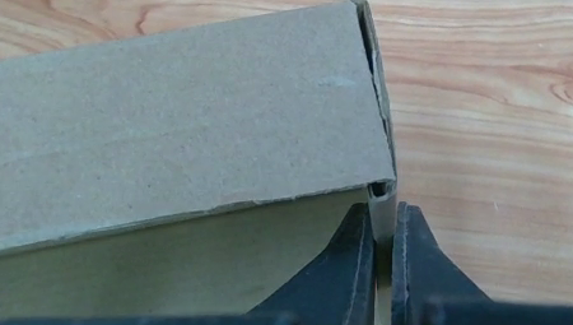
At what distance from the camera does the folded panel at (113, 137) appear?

About 0.119 metres.

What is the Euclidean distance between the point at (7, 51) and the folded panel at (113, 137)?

About 0.143 metres.

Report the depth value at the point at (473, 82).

About 0.206 metres.

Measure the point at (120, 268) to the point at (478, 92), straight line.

About 0.144 metres.

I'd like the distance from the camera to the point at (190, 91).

About 0.122 metres.

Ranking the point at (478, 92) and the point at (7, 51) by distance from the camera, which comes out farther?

The point at (7, 51).

